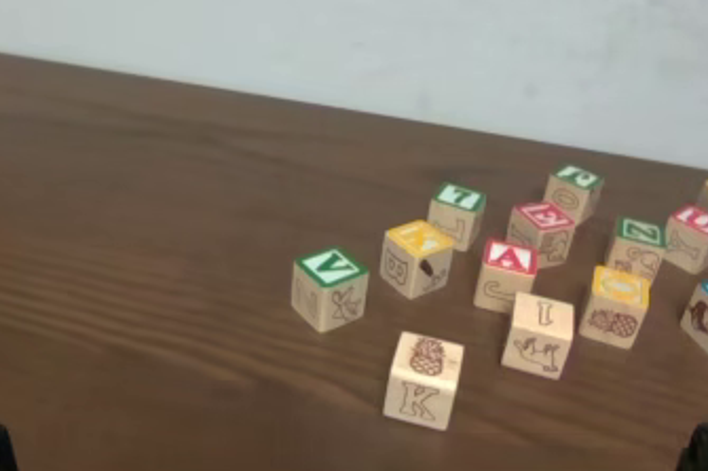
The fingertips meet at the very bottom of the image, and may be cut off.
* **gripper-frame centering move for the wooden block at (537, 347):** Right 9.8 cm and down 13.7 cm.
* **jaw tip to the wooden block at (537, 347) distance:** 27.0 cm.
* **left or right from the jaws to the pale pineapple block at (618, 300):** Right.
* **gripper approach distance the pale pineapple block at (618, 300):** 23.9 cm.
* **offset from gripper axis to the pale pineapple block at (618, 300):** Right 14.7 cm and down 12.8 cm.
